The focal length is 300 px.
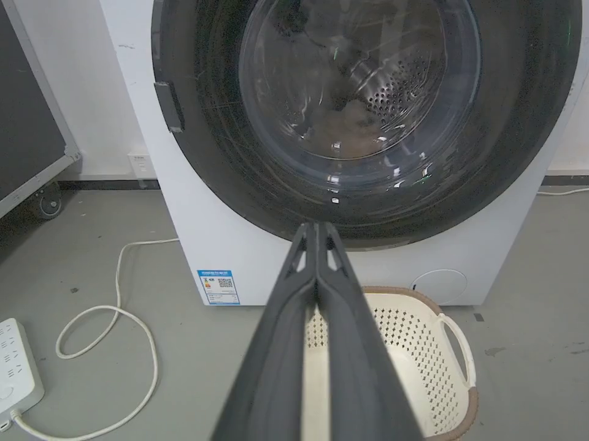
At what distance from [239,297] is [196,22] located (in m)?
0.50

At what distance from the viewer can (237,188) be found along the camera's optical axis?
443 millimetres

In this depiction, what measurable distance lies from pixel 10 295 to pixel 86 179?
0.51 m

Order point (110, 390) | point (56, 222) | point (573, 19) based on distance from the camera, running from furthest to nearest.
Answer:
1. point (56, 222)
2. point (110, 390)
3. point (573, 19)

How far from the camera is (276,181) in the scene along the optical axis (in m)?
0.45

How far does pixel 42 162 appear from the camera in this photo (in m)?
0.96

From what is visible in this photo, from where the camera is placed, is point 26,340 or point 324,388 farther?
point 26,340

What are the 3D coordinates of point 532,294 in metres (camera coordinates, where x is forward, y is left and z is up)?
(0.650, -0.561, -0.178)

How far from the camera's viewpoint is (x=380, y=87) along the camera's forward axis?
1.336 ft

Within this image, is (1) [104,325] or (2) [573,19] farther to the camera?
(1) [104,325]

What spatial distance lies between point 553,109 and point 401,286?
39.0 centimetres

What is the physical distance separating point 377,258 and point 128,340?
1.792ft

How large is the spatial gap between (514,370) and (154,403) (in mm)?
668

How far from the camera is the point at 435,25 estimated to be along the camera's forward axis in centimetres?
34.2

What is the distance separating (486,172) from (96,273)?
931mm

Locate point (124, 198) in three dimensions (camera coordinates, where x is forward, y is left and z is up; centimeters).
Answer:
(113.6, 61.9, 7.9)

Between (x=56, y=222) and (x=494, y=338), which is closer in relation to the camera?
(x=494, y=338)

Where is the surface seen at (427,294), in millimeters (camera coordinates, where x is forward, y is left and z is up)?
(600, -275, -155)

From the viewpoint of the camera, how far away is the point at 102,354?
0.64 m

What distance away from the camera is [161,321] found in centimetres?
68.9

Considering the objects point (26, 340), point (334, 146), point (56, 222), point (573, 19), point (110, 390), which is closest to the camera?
point (573, 19)

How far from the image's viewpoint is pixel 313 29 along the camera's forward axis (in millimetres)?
366

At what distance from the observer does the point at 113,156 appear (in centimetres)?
110.4
